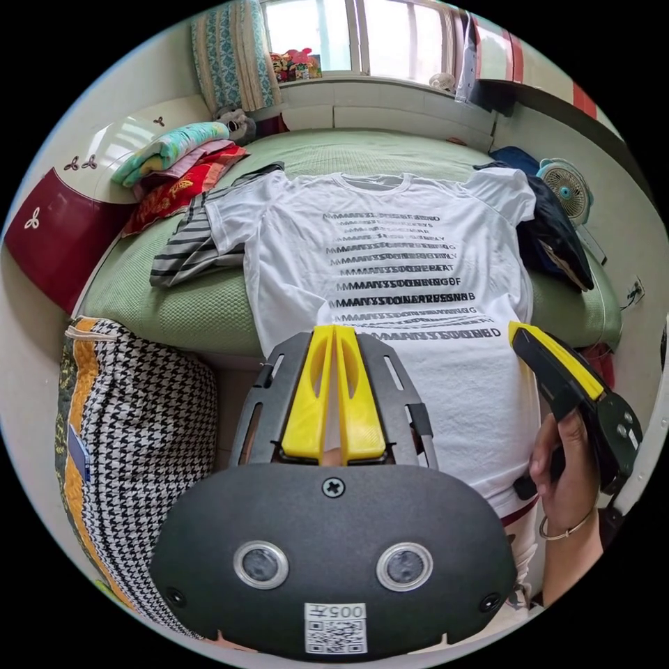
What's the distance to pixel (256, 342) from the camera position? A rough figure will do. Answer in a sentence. Along the camera's viewing axis, pixel (256, 342) is 12 in out.
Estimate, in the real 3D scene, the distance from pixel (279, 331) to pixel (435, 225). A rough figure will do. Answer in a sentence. The vector from pixel (279, 331) to pixel (435, 225) has a length of 15 in.
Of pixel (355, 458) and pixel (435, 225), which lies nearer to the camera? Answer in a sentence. Looking at pixel (355, 458) and pixel (435, 225), what sits nearer the lens is pixel (355, 458).
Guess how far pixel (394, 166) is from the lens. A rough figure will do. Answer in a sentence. Pixel (394, 166) sits 19 in from the camera.
